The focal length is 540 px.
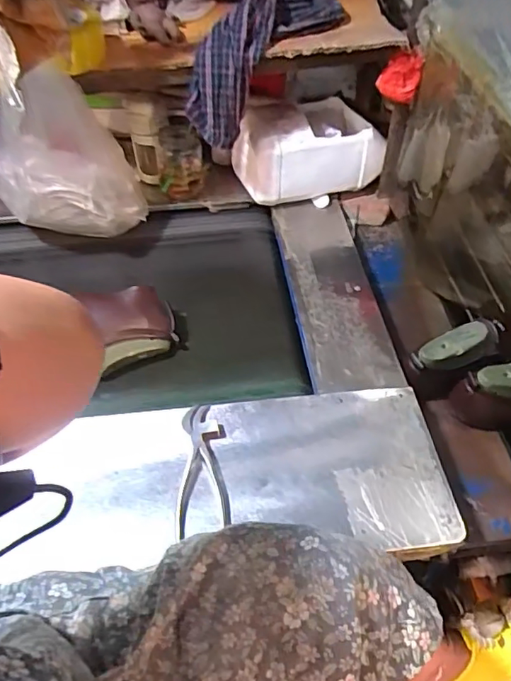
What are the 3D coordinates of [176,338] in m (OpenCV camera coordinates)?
(-0.117, -0.002, 0.811)

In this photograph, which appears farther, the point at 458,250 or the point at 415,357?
the point at 458,250

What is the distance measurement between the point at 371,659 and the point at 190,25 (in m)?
0.96

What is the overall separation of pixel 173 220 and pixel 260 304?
291 millimetres

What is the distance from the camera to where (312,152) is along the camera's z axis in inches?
38.96

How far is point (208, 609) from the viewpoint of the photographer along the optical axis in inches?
17.78

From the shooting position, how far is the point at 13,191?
91.0 cm

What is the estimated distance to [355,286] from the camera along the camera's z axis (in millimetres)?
900

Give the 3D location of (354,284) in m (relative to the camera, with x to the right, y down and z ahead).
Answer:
(0.163, -0.090, 0.902)

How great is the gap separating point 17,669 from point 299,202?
2.926 feet

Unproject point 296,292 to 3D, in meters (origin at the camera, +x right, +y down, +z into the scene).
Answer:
(0.066, -0.075, 0.873)

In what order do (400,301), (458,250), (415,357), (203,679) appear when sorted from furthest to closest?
(400,301), (458,250), (415,357), (203,679)

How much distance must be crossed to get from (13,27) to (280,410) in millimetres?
569

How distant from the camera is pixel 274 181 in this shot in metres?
1.00

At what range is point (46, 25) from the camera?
68.6 cm

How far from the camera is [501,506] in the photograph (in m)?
0.71

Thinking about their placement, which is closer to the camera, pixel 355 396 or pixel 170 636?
pixel 170 636

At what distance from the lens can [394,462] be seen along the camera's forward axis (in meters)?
0.67

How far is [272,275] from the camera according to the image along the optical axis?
93.8cm

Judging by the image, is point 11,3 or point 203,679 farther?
point 11,3

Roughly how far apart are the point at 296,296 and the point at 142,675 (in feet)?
1.91

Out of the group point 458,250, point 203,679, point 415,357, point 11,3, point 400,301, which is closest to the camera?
point 203,679

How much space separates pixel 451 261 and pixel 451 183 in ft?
0.56
